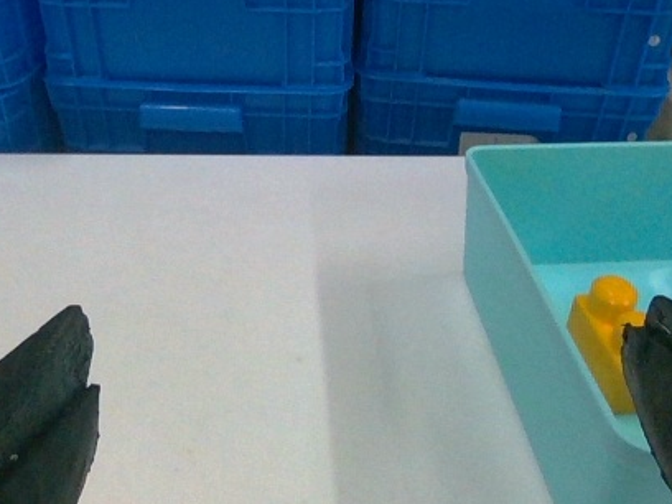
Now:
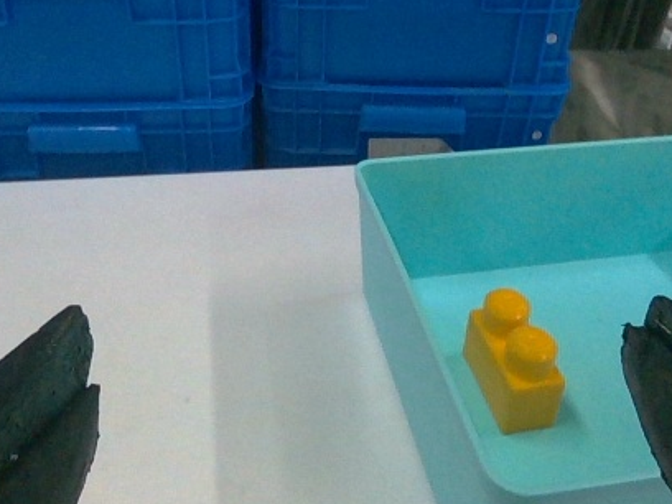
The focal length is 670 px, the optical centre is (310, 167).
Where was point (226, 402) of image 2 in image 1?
[335, 365]
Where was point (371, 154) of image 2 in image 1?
[466, 145]
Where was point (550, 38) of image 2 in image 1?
[653, 40]
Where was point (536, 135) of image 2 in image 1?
[631, 137]
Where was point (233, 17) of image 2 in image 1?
[340, 7]
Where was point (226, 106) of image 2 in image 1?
[327, 93]
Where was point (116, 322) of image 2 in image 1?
[228, 286]
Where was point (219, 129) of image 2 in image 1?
[319, 115]
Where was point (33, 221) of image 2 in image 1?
[146, 191]
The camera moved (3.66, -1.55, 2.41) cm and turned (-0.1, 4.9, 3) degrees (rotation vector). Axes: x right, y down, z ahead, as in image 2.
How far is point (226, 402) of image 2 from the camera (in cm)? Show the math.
In image 1: (335, 365)
Lens distortion: small
Corrected for the turn = (335, 365) rotated by (0.1, -4.9, -3) degrees = (288, 364)
Disparity in x = 288 - 226 = 62 px
Pixels from centre = 288 - 310 = -22 px
Depth = (focal length · move right - pixels from centre · move ahead) / disparity = (670 · 3.66 - (-22) · 2.41) / 62 = (2452.2 - (-53.02)) / 62 = 2505.22 / 62 = 40.4 cm
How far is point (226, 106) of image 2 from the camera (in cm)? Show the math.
In image 1: (327, 93)
Lens distortion: small
Corrected for the turn = (327, 93) rotated by (0.1, -4.9, -3) degrees = (266, 92)
Disparity in x = 266 - 226 = 40 px
Pixels from centre = 266 - 310 = -44 px
Depth = (focal length · move right - pixels from centre · move ahead) / disparity = (670 · 3.66 - (-44) · 2.41) / 40 = (2452.2 - (-106.04)) / 40 = 2558.24 / 40 = 64.0 cm
